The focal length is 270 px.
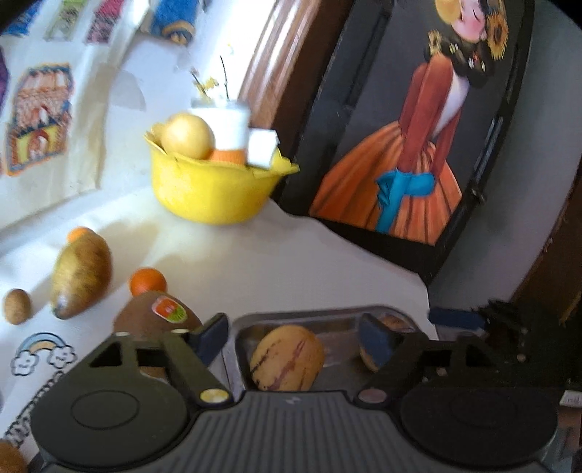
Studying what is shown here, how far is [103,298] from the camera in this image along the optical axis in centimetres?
18.5

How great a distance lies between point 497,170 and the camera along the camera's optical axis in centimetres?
107.4

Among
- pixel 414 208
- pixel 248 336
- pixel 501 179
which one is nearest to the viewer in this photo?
pixel 248 336

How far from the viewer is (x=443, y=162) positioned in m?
0.780

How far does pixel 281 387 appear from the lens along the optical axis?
15.6 centimetres

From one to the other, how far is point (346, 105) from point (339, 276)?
1.563 feet

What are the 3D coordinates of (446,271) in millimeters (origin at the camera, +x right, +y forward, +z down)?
(845, 1318, 109)

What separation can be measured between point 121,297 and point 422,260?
1.090 metres

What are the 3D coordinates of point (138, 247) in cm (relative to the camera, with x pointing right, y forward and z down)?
(-16.7, 25.6, -0.5)

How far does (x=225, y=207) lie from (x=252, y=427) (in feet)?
0.965

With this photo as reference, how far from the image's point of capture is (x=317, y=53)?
491mm

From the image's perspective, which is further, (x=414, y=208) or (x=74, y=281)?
(x=414, y=208)

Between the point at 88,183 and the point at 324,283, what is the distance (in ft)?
1.068

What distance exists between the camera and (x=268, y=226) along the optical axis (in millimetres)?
403

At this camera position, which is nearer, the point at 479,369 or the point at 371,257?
the point at 479,369

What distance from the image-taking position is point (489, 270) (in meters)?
0.968

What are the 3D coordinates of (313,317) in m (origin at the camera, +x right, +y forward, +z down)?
(0.018, 0.243, 0.060)

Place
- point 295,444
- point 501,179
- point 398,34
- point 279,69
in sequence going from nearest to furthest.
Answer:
point 295,444 → point 279,69 → point 398,34 → point 501,179

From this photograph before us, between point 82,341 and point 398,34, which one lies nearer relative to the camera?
point 82,341

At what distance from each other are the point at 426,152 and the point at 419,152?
33 mm

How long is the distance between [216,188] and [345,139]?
0.486m

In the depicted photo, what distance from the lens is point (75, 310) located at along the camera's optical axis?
150 mm

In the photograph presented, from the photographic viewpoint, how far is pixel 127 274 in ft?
0.721
